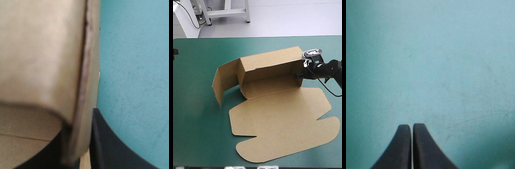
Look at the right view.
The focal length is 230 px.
Let me know the depth of point (483, 145).
Options: 1182 mm | 662 mm | 371 mm | 2111 mm
Answer:
371 mm
Of the two, point (467, 32) and point (408, 116), which is closest to the camera?
Options: point (408, 116) | point (467, 32)
Answer:
point (408, 116)
In this image, which is closer: point (361, 128) or point (443, 40)?
Options: point (443, 40) | point (361, 128)
Answer:
point (361, 128)
For this image, determine the depth of point (451, 55).
Options: 182 mm | 395 mm
Answer:
395 mm
Determine whether point (445, 83) is positioned at a distance of less than 220 mm from the camera.
Options: No | Yes
Answer:
No
Estimate the real-world distance between point (445, 83) and point (451, 55).
Options: 35 mm | 52 mm
Answer:
52 mm
